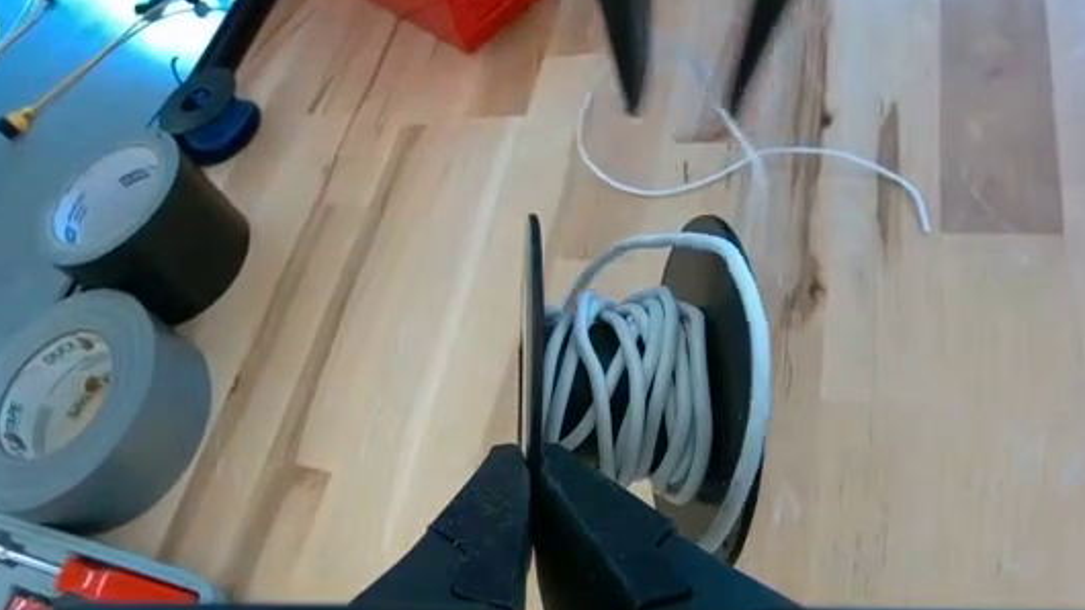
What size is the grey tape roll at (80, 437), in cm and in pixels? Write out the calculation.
Actual size ≈ 12.4 cm
Edge pixels: (11, 514), (161, 325)
Size in pixels = √((161 - 11)² + (514 - 325)²) = 241 px
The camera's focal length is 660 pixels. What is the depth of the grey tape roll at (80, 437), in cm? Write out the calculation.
Distance = focal length × actual size / size in pixels = 660 × 12.4 / 241 = 34.0 cm
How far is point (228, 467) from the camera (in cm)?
37.2
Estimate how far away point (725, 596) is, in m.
0.06
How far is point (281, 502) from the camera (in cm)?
35.0
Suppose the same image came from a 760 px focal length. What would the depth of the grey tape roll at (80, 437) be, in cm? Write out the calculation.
Distance = focal length × actual size / size in pixels = 760 × 12.4 / 241 = 39.1 cm
